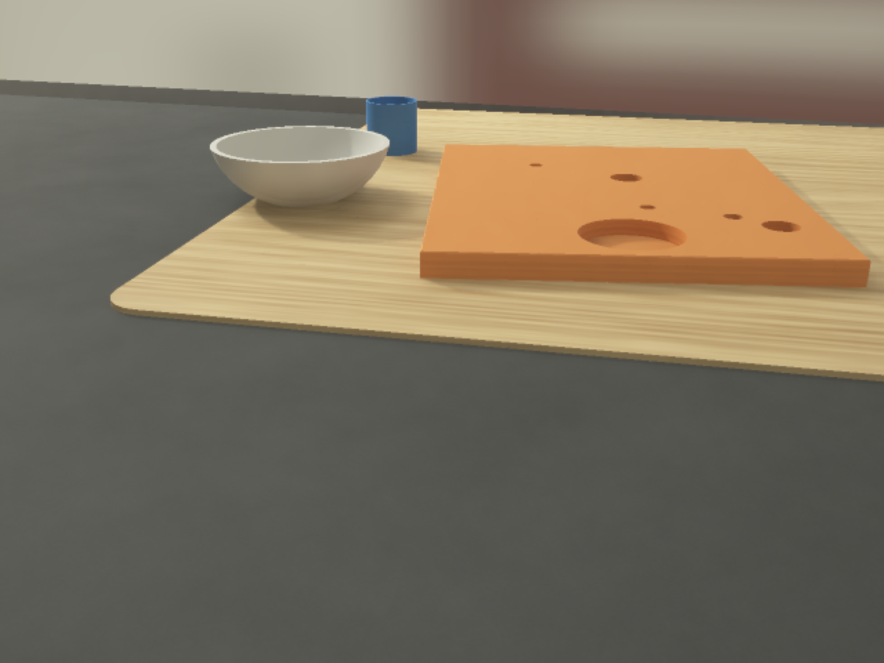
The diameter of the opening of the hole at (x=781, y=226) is 0.016 m.
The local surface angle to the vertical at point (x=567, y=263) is 1 degree.
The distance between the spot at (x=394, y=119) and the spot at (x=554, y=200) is 0.165 m.
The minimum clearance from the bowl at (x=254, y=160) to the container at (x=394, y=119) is 0.058 m.
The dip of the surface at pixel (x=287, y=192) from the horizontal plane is 47 degrees.
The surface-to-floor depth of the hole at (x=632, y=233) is 0.007 m.
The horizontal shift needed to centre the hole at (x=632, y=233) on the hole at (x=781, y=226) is 0.067 m.
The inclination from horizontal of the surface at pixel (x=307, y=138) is 67 degrees.
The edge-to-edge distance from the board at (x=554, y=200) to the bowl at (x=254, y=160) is 0.028 m.
